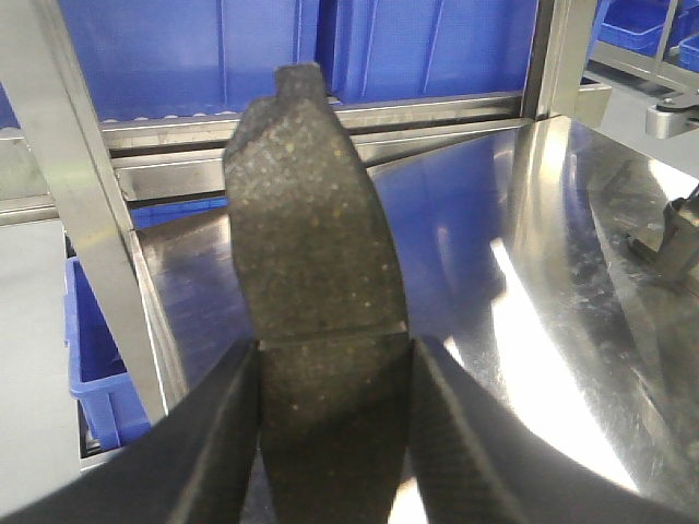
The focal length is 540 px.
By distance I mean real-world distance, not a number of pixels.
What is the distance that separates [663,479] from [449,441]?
1.085 ft

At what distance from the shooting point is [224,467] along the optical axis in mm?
82

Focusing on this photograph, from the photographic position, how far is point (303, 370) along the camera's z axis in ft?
0.377

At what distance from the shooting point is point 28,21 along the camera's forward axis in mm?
448

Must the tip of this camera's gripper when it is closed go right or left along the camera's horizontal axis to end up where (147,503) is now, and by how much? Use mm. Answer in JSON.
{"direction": "left", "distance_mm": 21}

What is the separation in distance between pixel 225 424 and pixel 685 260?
19.79 inches

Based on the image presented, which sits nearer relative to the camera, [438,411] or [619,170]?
[438,411]

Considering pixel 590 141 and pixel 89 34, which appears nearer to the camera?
pixel 89 34

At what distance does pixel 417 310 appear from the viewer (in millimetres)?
463

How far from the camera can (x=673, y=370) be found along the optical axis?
40.1 centimetres

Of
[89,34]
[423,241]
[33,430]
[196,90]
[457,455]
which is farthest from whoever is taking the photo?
[33,430]

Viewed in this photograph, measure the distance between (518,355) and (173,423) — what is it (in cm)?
38.1

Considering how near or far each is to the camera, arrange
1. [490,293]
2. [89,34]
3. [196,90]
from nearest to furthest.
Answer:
1. [490,293]
2. [89,34]
3. [196,90]

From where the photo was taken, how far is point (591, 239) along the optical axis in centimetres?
53.5

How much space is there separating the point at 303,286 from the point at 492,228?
1.556 ft

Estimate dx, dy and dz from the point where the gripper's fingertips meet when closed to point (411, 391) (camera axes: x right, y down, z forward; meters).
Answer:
(0.016, 0.002, -0.006)

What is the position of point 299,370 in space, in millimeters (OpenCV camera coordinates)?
(-8, 28, 115)

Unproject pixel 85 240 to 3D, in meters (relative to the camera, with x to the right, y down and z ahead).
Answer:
(-0.264, 0.002, 0.570)

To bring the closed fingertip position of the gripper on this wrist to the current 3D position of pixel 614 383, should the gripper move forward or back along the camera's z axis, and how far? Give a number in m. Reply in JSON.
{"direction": "forward", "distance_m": 0.273}

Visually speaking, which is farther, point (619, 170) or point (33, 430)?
point (33, 430)

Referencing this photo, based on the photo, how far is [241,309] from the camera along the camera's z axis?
0.477 metres

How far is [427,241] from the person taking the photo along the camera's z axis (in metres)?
0.545

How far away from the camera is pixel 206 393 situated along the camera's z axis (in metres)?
0.090

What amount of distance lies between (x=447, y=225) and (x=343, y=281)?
469 mm

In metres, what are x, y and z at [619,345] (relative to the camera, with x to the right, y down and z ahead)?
(0.221, 0.083, 0.423)

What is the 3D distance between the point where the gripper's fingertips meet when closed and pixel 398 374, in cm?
1.4

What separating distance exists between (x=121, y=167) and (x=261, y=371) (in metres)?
0.509
